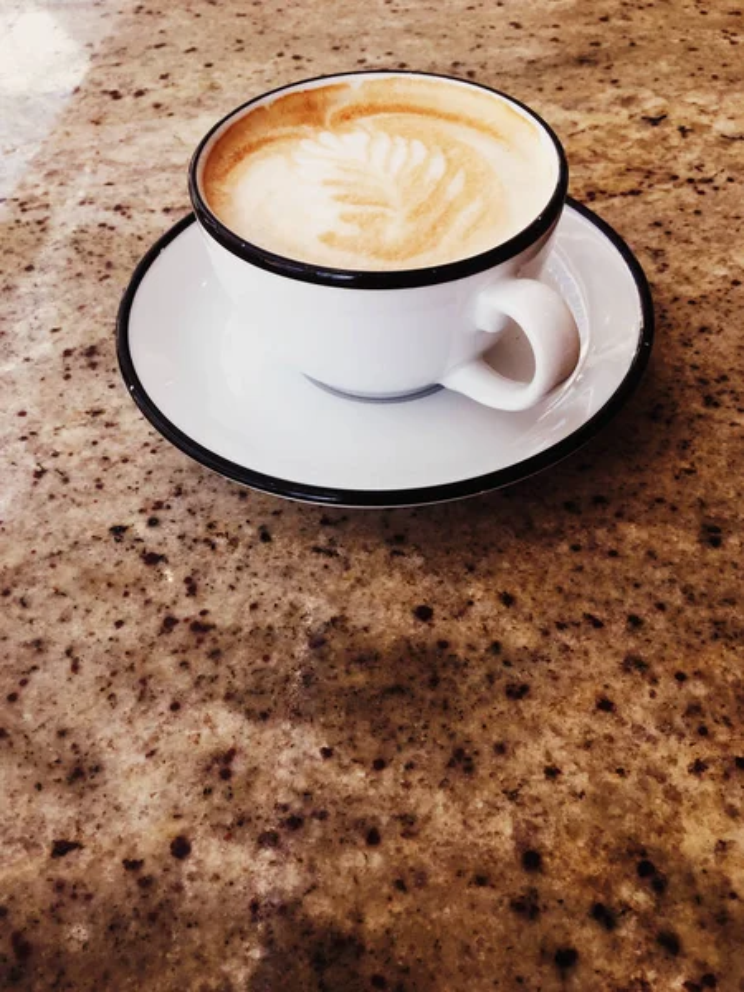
closest between the cappuccino and the white ceramic cup at column 400, row 305 ... the white ceramic cup
estimated depth of the black rim on saucer at column 389, row 495 ... 36.3 centimeters
the cup rim at column 377, row 275 depth estimate ... 35.6 centimeters
depth reading for the saucer at column 371, row 438 ... 39.1 centimeters
farther from camera (the coffee cup at column 391, row 233 vs the spot at column 639, row 207) ... the spot at column 639, row 207
distance between the cappuccino at column 379, row 174 and the cup rim at column 377, row 275 ... 7.9 centimeters
